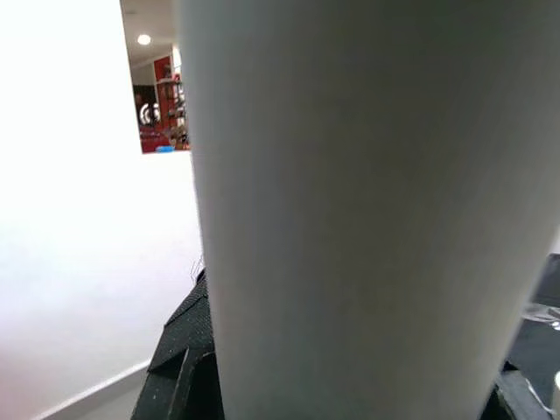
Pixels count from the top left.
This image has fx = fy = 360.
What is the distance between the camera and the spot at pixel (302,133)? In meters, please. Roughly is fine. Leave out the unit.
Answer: 0.04
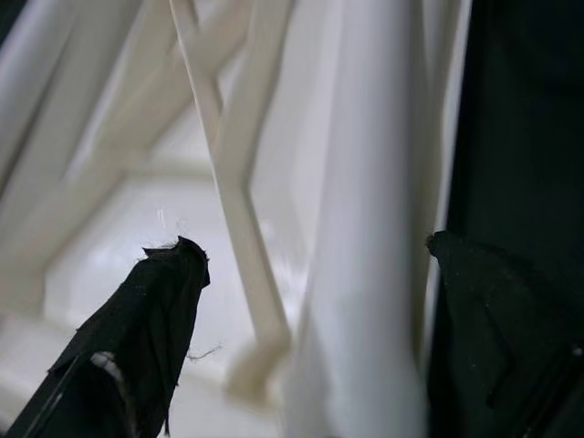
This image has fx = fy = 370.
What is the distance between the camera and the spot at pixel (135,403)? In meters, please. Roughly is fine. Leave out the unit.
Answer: 0.07
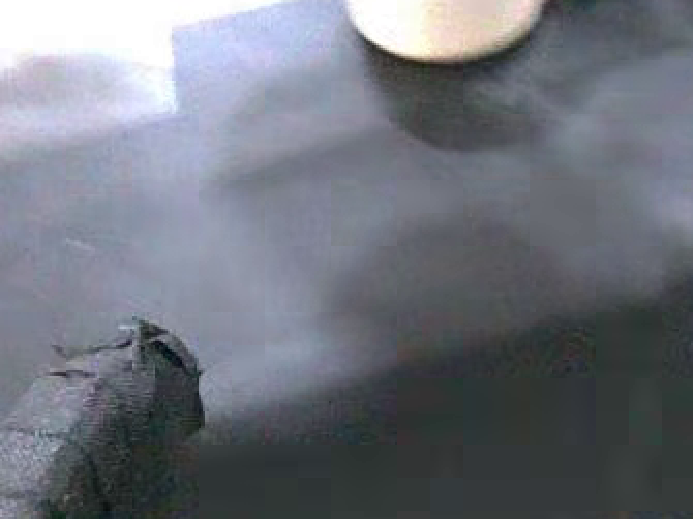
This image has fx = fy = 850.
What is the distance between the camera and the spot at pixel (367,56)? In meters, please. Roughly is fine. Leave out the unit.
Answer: 0.20
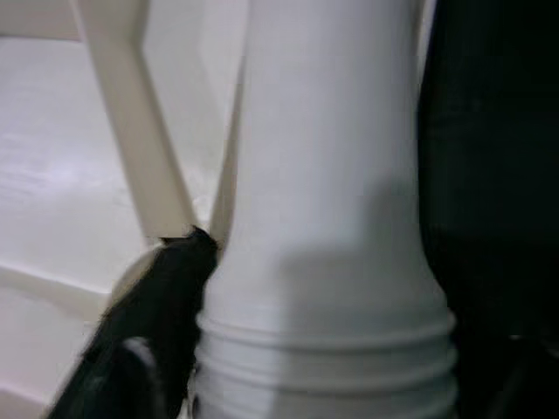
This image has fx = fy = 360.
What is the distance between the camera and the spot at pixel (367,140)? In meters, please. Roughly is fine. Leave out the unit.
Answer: 0.07
